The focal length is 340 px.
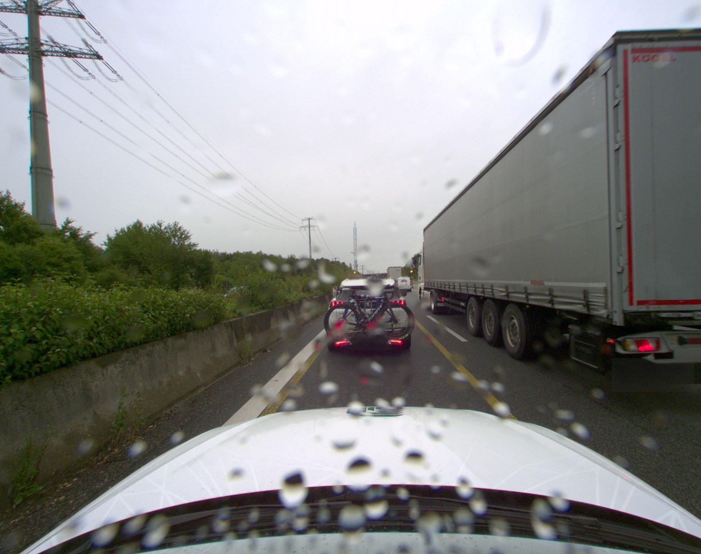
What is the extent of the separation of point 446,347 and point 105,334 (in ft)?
19.6

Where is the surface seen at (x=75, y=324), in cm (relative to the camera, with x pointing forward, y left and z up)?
(326, 249, -43)

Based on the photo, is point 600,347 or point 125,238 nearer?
point 600,347

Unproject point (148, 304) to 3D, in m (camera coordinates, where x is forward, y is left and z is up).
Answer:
(4.50, 2.55, -0.34)

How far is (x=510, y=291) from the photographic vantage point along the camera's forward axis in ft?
19.9

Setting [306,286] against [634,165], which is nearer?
[634,165]

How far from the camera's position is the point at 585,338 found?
3.95 meters

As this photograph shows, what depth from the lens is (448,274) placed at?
37.5ft

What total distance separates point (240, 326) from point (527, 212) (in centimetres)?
564

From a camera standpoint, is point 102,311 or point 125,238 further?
point 125,238

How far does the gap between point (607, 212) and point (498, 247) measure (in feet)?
10.4

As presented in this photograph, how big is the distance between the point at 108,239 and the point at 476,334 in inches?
1824

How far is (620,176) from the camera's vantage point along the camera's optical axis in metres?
3.18

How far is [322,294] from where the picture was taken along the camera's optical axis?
1695 cm

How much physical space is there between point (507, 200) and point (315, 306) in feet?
30.2

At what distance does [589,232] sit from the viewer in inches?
149

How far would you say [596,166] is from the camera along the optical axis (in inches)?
143

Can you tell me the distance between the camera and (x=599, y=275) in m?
3.63

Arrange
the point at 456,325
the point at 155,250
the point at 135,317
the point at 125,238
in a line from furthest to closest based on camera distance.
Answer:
the point at 125,238, the point at 155,250, the point at 456,325, the point at 135,317

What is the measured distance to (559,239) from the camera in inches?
173

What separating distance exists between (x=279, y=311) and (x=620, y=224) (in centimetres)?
799

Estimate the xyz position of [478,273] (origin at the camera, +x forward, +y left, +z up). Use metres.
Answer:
(8.01, -3.10, 0.08)

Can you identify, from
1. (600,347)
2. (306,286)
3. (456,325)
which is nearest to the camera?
(600,347)
